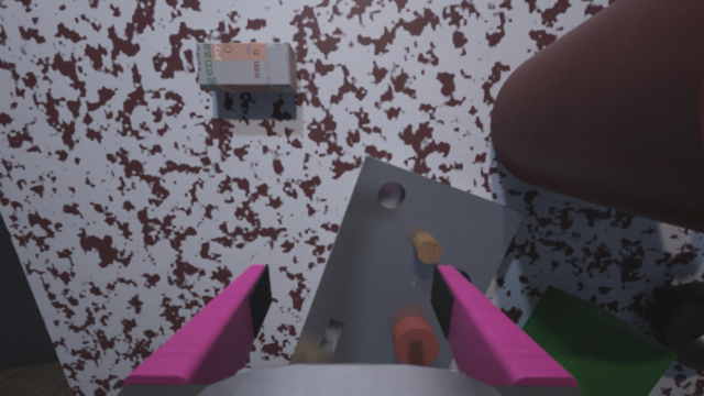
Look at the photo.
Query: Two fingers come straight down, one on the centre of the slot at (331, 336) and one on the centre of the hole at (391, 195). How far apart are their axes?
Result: 107 millimeters
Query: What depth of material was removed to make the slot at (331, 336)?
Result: 11 millimeters
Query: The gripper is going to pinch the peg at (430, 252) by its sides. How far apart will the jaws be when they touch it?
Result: 15 millimeters
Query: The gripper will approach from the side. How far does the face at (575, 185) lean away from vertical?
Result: 3°
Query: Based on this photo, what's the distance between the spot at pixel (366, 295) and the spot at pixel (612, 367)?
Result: 144 millimeters
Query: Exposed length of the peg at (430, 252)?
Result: 15 millimeters
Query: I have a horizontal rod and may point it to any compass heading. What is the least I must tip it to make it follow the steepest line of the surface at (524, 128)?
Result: 87°
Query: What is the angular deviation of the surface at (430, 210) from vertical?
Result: 90°
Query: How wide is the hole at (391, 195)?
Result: 17 millimeters
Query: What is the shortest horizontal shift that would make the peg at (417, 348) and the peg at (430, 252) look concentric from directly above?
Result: 67 millimeters
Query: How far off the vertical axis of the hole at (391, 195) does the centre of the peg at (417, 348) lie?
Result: 99 millimeters
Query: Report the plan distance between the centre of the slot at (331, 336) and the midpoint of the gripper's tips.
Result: 79 millimeters
